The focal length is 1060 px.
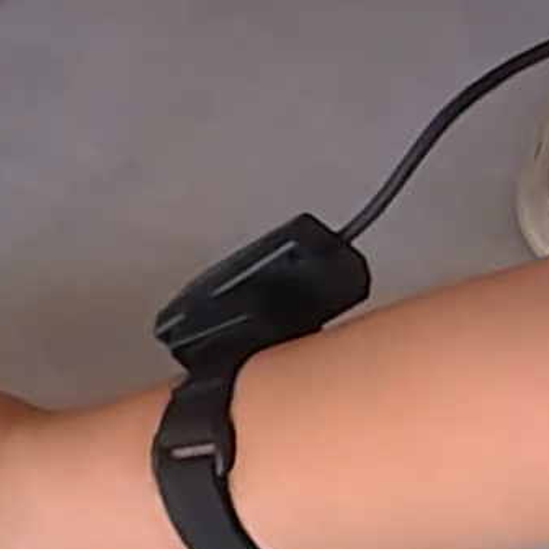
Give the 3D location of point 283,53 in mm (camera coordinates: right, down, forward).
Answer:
(4, -106, 504)

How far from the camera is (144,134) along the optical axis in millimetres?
494

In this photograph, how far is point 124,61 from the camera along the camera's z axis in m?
0.502

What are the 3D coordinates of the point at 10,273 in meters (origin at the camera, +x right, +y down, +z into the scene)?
(-0.115, -0.001, 0.475)

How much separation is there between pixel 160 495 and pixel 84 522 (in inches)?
1.75

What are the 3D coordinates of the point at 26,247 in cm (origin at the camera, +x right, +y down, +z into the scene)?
(-11.0, -1.3, 48.0)

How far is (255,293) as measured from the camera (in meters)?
0.322

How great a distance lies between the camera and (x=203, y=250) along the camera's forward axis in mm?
480

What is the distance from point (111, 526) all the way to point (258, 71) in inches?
9.69

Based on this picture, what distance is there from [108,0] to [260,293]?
24.7 cm

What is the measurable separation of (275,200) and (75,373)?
0.115 m

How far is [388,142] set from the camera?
0.490 meters

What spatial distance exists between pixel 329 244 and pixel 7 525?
13.7 cm

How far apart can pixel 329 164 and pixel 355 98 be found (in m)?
0.035

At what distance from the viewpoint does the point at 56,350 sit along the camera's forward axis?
465 mm

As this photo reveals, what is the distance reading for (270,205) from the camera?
0.485 metres

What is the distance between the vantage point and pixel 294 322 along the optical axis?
0.327 m

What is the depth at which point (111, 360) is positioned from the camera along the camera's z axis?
46.3cm
